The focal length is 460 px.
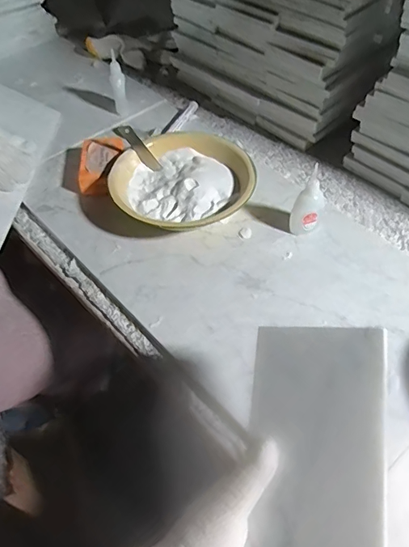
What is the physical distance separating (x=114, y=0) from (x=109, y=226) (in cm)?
67.6

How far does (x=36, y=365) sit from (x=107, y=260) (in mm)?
181

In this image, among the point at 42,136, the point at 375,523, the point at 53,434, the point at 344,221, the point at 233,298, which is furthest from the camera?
the point at 53,434

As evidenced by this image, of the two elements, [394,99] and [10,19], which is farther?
[10,19]

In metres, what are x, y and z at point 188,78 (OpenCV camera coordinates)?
(-0.028, -0.346, 0.813)

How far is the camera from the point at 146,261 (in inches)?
22.46

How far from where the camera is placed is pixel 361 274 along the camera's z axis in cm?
54.6

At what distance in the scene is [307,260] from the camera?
56.0 centimetres

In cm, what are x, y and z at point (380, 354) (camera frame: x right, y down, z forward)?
(12.8, 5.9, 33.1)

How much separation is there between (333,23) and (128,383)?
4.081ft

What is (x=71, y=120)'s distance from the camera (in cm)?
76.4

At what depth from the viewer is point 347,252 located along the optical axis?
56.6 cm

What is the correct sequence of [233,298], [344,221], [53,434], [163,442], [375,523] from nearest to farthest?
[375,523] → [233,298] → [344,221] → [53,434] → [163,442]

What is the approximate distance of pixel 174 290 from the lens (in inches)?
21.34

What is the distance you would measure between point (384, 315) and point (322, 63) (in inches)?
13.28

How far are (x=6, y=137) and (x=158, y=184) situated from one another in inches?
8.76

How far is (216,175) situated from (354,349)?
1.154 feet

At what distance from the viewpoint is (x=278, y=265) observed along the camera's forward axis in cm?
55.6

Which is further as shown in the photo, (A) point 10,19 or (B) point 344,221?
(A) point 10,19

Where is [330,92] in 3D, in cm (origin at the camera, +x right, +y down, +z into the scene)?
(17.6, -25.1, 63.3)

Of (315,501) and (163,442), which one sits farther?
(163,442)

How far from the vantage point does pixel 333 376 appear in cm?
33.9

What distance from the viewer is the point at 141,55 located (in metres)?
0.883
